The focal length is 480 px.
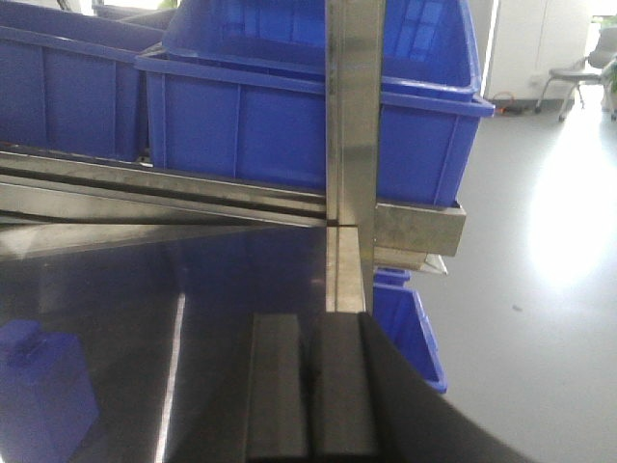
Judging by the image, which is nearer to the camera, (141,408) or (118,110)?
(141,408)

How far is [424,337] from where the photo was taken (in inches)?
43.96

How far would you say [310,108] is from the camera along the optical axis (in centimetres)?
64.4

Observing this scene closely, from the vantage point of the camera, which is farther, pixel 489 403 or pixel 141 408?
pixel 489 403

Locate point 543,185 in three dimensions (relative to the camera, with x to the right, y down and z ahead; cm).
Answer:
(142.8, -17.9, 292.6)

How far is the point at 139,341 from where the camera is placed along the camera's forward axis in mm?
403

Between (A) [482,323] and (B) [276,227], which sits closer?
(B) [276,227]

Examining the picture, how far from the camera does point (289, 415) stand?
8.2cm

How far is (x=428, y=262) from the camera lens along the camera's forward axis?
0.709 m

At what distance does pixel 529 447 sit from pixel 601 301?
0.836 metres

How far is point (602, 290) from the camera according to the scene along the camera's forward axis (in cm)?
185.6

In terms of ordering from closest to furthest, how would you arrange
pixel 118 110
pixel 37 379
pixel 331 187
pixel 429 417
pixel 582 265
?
pixel 429 417
pixel 37 379
pixel 331 187
pixel 118 110
pixel 582 265

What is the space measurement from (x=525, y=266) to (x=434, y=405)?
7.051 ft

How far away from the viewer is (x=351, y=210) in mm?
620

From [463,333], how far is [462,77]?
1136 millimetres

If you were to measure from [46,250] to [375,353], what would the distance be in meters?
0.566

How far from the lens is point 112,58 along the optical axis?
0.678 meters

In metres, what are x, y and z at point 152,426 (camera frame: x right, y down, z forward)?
(-0.103, 0.141, 0.319)

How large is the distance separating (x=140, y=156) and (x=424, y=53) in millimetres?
558

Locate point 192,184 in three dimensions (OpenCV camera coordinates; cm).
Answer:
(-16.2, -4.2, 66.5)

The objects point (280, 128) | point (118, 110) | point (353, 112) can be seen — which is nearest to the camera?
point (353, 112)

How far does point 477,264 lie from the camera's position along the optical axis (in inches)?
80.49

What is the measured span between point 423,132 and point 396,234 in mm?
146
